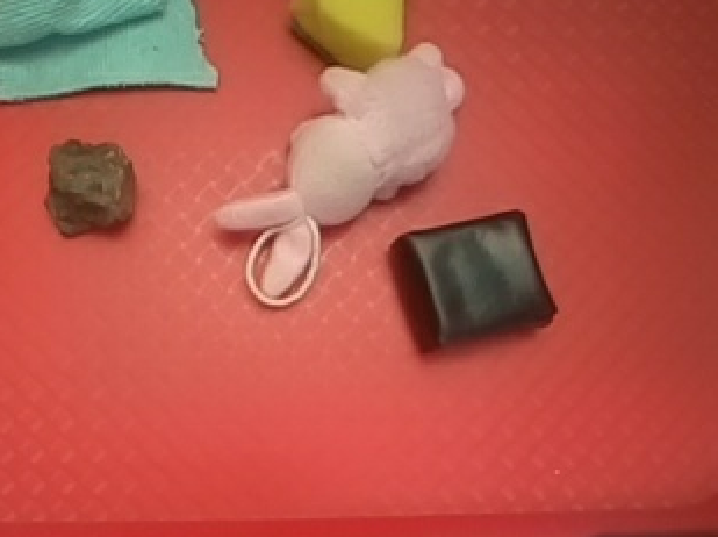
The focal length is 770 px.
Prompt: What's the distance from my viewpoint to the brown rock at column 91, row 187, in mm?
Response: 265 mm

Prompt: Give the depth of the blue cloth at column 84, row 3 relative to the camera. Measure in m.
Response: 0.285 m

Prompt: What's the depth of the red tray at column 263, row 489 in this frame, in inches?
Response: 10.7 in

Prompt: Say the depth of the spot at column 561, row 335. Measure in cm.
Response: 29.7 cm

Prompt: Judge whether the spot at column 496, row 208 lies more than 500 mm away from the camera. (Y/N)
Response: N

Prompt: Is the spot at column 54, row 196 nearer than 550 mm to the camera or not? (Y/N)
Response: Y

